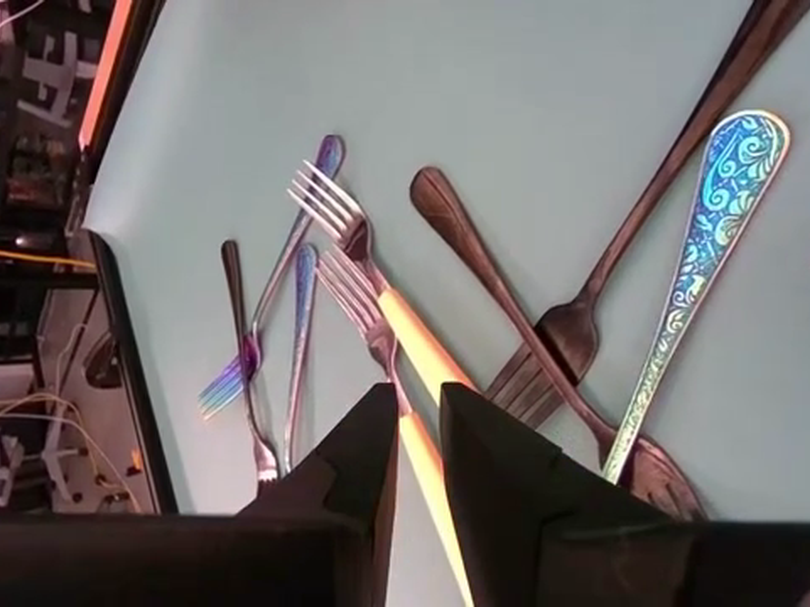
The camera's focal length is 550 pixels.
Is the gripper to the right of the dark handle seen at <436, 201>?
No.
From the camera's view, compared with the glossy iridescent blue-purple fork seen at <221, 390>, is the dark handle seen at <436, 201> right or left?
Right.
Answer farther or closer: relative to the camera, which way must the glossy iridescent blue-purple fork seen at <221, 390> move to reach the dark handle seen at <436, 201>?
Closer.
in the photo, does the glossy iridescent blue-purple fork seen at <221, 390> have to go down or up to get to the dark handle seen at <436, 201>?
Up.
